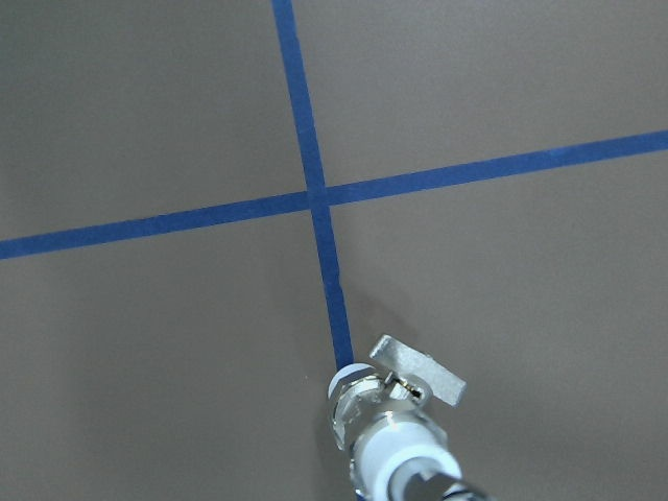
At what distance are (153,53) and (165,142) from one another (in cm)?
4.6

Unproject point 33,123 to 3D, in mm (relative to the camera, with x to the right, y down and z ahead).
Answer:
(-161, -67, 257)

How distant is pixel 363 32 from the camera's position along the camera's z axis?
247 mm

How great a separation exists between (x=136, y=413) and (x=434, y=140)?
0.733 ft

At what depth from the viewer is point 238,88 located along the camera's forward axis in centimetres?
25.2

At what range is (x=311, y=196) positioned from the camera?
0.26m

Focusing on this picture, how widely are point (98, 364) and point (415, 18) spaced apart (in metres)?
0.25

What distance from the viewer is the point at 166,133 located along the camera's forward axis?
25.5 cm

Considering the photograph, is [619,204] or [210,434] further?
[210,434]

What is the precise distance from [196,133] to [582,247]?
0.699ft

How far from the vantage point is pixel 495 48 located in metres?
0.25

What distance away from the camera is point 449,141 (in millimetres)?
251

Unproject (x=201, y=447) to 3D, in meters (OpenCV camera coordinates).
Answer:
(-0.075, 0.113, 0.273)

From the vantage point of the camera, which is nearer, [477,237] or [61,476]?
[477,237]

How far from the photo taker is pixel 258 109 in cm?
25.3

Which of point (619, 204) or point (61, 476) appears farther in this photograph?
point (61, 476)

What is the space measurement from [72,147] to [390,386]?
0.678 feet

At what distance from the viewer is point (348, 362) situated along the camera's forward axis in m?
0.27

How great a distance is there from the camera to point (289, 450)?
0.27m

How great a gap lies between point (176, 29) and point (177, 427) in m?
0.22

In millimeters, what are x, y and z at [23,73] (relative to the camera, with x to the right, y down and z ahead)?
(-165, -93, 254)
